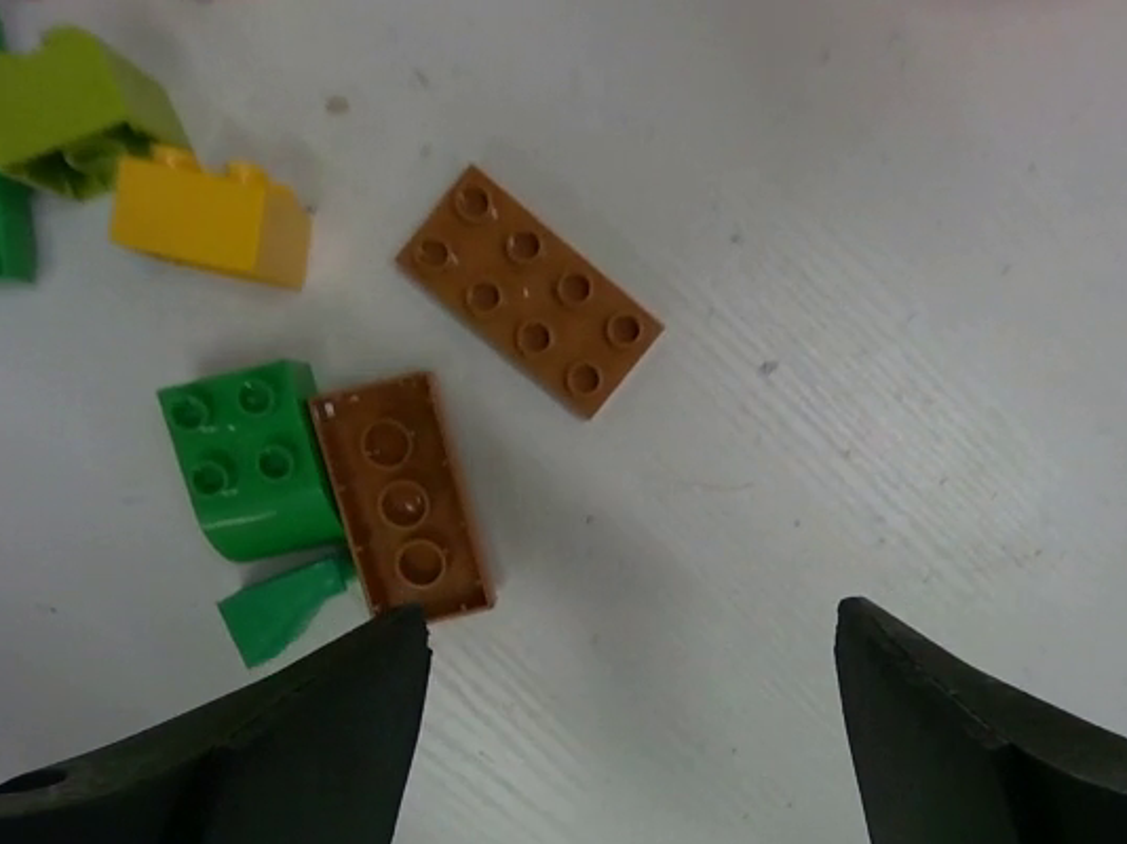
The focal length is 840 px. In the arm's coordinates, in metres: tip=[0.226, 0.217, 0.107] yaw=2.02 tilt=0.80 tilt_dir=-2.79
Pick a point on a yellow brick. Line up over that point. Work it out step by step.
Yellow brick: pixel (237, 222)
Spot straight below the gripper: (613, 558)
Offset right in the picture ≈ -0.084 m
Offset up in the picture ≈ 0.082 m
Picture right, in the arm's axes = (cos(yaw), sin(yaw)) = (cos(2.02), sin(2.02)) = (-0.434, 0.901)
Picture up, in the arm's axes = (-sin(yaw), cos(yaw)) = (-0.901, -0.434)
Move = offset right * picture right + offset up * picture up = -0.084 * (-0.434, 0.901) + 0.082 * (-0.901, -0.434) = (-0.037, -0.111) m
Goal = tip + move = (0.226, 0.217) + (-0.037, -0.111) = (0.189, 0.106) m
Distance to move = sqrt((-0.037)^2 + (-0.111)^2) = 0.117 m
Lined up to begin with (within 0.02 m)? 0.117 >= 0.02, so no
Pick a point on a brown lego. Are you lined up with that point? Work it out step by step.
Brown lego: pixel (532, 296)
Spot straight below the gripper: (613, 558)
Offset right in the picture ≈ -0.020 m
Offset up in the picture ≈ 0.069 m
Picture right, in the arm's axes = (cos(yaw), sin(yaw)) = (cos(2.02), sin(2.02)) = (-0.434, 0.901)
Picture up, in the arm's axes = (-sin(yaw), cos(yaw)) = (-0.901, -0.434)
Move = offset right * picture right + offset up * picture up = -0.020 * (-0.434, 0.901) + 0.069 * (-0.901, -0.434) = (-0.053, -0.048) m
Goal = tip + move = (0.226, 0.217) + (-0.053, -0.048) = (0.173, 0.169) m
Distance to move = sqrt((-0.053)^2 + (-0.048)^2) = 0.072 m
Lined up (within 0.02 m)? 0.072 >= 0.02, so no
